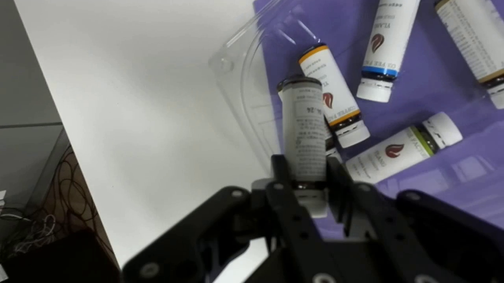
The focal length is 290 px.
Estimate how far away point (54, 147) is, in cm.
153.0
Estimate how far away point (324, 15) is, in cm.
22.4
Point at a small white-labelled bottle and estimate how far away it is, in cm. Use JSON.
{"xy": [415, 144], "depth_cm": 19.1}
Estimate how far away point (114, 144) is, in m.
0.367
